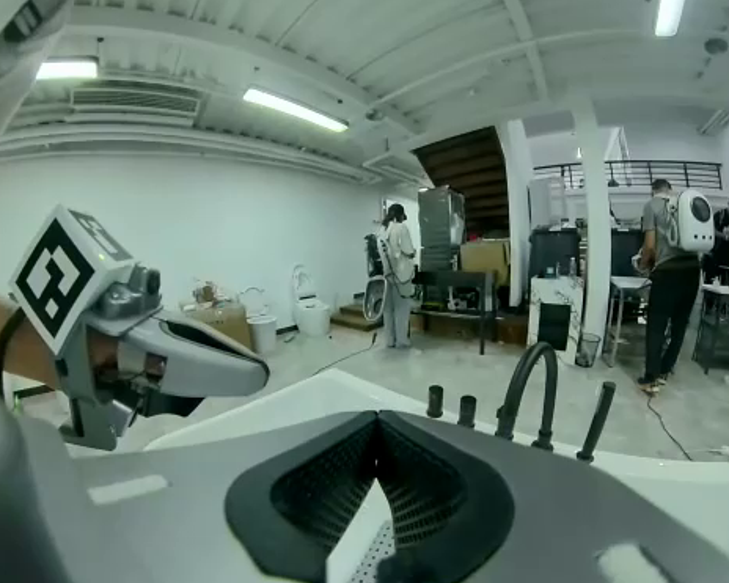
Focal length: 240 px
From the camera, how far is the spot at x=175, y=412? Around 0.16 m
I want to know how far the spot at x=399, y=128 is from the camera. Around 2.54 m
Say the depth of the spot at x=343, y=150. Around 3.45 m
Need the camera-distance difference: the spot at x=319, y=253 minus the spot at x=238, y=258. Around 0.86 m
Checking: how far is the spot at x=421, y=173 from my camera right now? Around 4.27 m
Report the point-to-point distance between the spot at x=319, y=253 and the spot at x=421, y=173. Around 2.55 m
